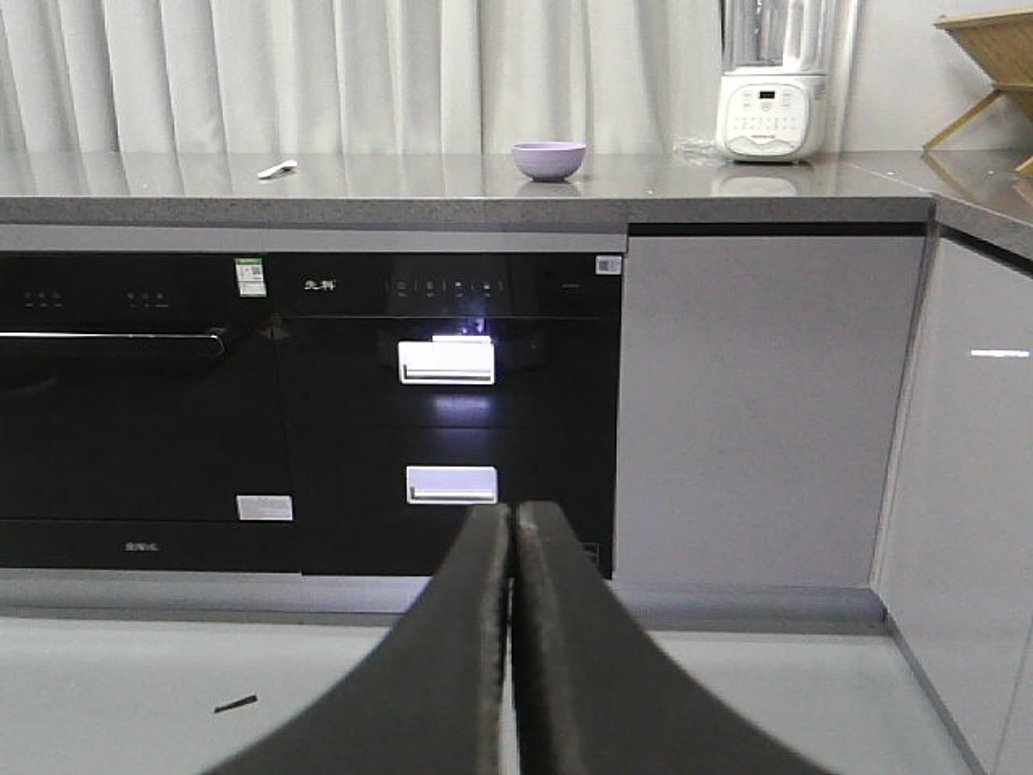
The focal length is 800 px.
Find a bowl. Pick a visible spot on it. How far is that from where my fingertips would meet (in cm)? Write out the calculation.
Where the fingertips would meet: pixel (514, 561), depth ≈ 12.0 cm
Bowl: pixel (546, 162), depth ≈ 135.6 cm
Forward = object depth - fingertip depth = 135.6 - 12.0 = 123.6 cm
Right of the fingertips ≈ 5.5 cm
Down from the fingertips ≈ -37.0 cm
Straight-line distance = sqrt(forward^2 + right^2 + down^2) = sqrt(123.6^2 + 5.5^2 + (-37.0)^2) = 129.1 cm
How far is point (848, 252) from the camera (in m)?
1.240
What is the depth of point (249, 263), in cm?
130.4
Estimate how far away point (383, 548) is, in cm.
149.0
